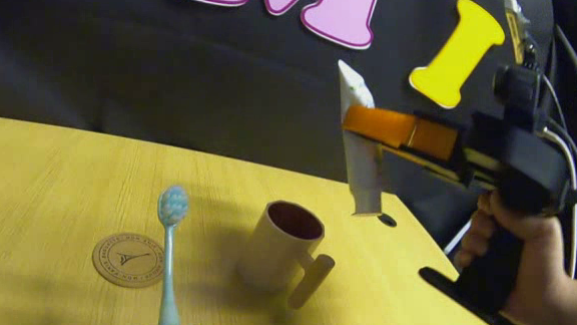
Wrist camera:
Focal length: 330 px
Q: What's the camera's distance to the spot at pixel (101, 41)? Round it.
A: around 17 in
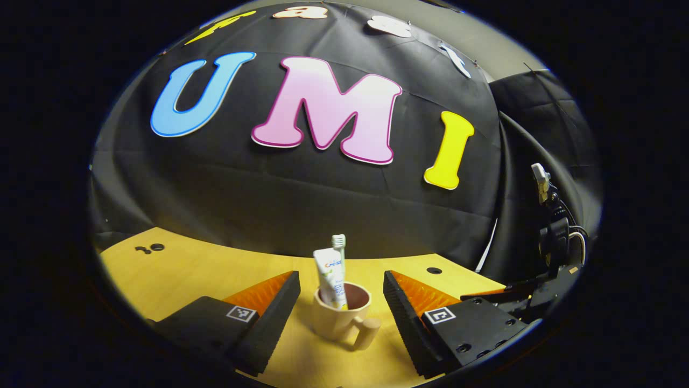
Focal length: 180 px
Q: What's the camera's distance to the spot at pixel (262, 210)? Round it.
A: around 16 in
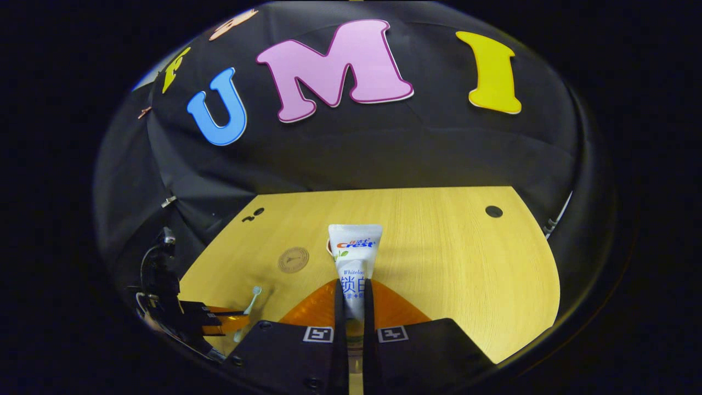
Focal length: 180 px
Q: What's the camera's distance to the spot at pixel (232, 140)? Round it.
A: around 19 in
